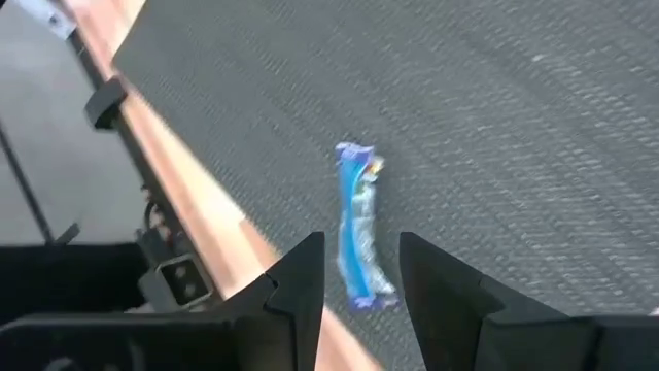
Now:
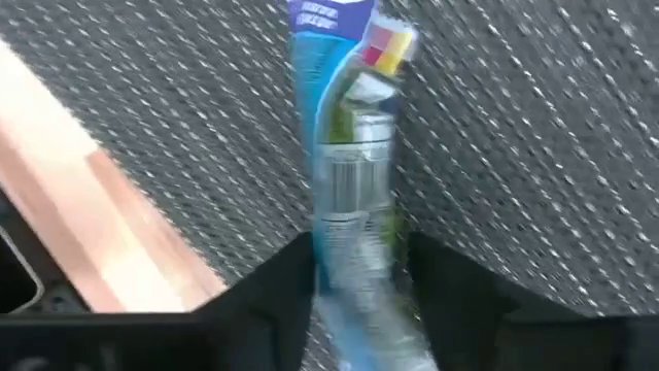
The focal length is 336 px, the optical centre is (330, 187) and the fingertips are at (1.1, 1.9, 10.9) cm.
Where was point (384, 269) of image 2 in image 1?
[371, 242]
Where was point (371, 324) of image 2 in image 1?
[368, 264]
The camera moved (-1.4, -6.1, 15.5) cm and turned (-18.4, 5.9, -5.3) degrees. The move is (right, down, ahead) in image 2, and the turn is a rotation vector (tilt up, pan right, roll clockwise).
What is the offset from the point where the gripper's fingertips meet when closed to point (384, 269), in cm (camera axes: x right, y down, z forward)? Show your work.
In image 1: (371, 242)
Lens distortion: small
Corrected for the turn = (371, 242) rotated by (18.4, -5.9, 5.3) degrees = (336, 135)
Shift in y = 135 − 269 = -134 px
Pixels from centre = 135 − 187 = -52 px
Depth = (focal length × move down − pixels from centre × move ahead) ÷ shift = (336 × (-6.1) − (-52) × 15.5) ÷ (-134) = (-2049.6 − (-806)) ÷ (-134) = -1243.6 ÷ (-134) = 9.3 cm
Right of the camera = (x − centre x) × depth ÷ focal length = (384 − 330) × 9.3 ÷ 336 = 1.5 cm
Down from the camera = (y − centre y) × depth ÷ focal length = (269 − 187) × 9.3 ÷ 336 = 2.3 cm
Offset = (right, down, depth) − fingertips = (1.5, 2.3, 9.3) − (1.1, 1.9, 10.9) = (0.4, 0.4, -1.6) cm
Between the fingers? yes
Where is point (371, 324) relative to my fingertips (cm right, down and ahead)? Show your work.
In image 1: (368, 264)
Lens distortion: small
Corrected for the turn = (368, 264) rotated by (18.4, -5.9, 5.3) degrees = (330, 156)
Shift in y = 156 − 324 = -168 px
Pixels from centre = 156 − 187 = -31 px
Depth = (focal length × move down − pixels from centre × move ahead) ÷ shift = (336 × (-6.1) − (-31) × 15.5) ÷ (-168) = (-2049.6 − (-480.5)) ÷ (-168) = -1569.1 ÷ (-168) = 9.3 cm
Right of the camera = (x − centre x) × depth ÷ focal length = (371 − 330) × 9.3 ÷ 336 = 1.1 cm
Down from the camera = (y − centre y) × depth ÷ focal length = (324 − 187) × 9.3 ÷ 336 = 3.8 cm
Offset = (right, down, depth) − fingertips = (1.1, 3.8, 9.3) − (1.1, 1.9, 10.9) = (0.0, 1.9, -1.6) cm
Between the fingers? maybe
